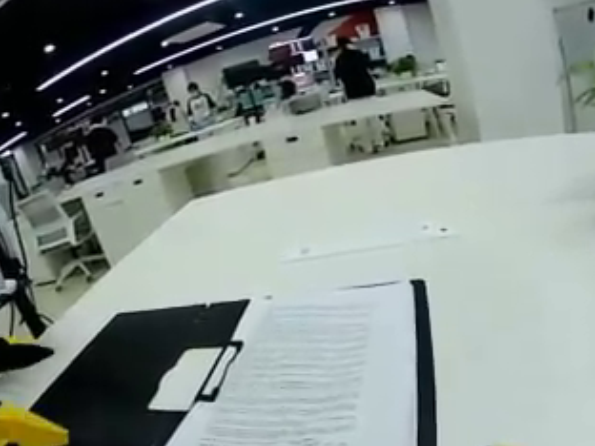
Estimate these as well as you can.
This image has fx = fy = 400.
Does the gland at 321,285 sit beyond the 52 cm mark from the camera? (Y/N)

This photo doesn't show any gland.

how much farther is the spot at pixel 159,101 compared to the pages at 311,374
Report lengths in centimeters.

My estimate is 542 cm.

